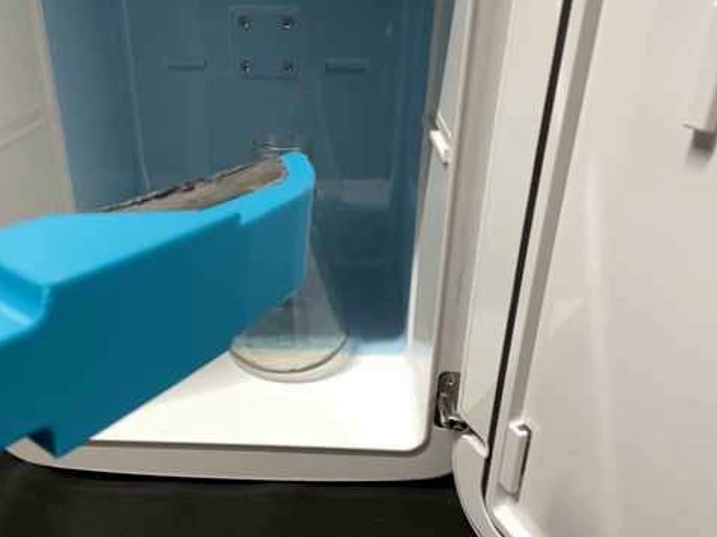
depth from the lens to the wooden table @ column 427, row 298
I can't find the wooden table in this picture.
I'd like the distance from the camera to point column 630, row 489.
Maybe 24.9cm.
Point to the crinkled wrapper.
There isn't a crinkled wrapper in this view.
